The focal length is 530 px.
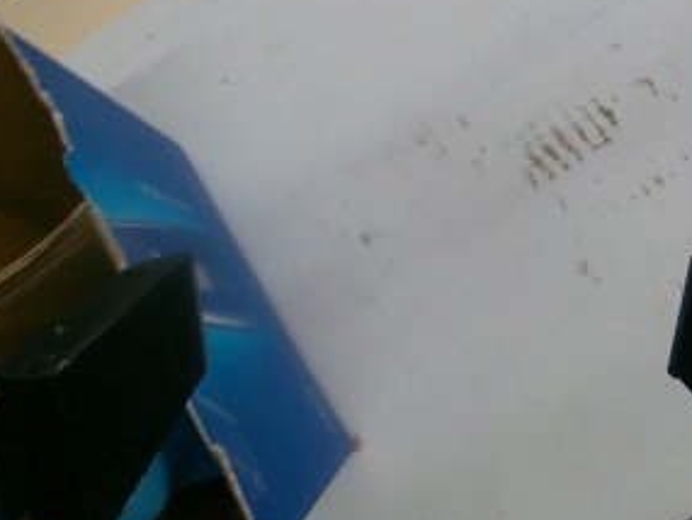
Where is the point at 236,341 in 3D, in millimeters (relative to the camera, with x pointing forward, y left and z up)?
(273, 55, -41)

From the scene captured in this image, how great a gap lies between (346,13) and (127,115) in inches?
6.57

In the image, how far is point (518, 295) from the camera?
1.105 ft

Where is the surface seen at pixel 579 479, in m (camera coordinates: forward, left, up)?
(0.321, -0.147, -0.139)

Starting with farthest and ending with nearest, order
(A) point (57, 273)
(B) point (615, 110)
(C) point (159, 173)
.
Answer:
(B) point (615, 110) > (C) point (159, 173) > (A) point (57, 273)

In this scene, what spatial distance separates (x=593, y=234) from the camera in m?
0.33

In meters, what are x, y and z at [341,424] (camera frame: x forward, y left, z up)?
(0.348, 0.003, -0.108)

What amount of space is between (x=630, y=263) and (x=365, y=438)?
0.21 metres

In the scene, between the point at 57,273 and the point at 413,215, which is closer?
the point at 57,273

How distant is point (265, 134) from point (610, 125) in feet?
0.77

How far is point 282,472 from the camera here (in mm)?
237

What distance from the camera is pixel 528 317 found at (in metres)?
0.34

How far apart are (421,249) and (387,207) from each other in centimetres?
3.6

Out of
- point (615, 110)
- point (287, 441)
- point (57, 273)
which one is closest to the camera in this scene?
point (57, 273)

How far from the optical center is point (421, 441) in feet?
1.11

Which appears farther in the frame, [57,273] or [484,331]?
[484,331]

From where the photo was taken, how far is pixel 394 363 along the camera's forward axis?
34.7 cm

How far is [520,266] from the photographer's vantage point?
338 mm

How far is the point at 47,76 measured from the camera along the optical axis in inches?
9.52

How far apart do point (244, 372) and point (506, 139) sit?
8.84 inches

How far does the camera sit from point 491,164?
347 millimetres

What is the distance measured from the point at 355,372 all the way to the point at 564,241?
162mm

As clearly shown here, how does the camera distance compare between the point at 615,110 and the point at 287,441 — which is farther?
the point at 615,110
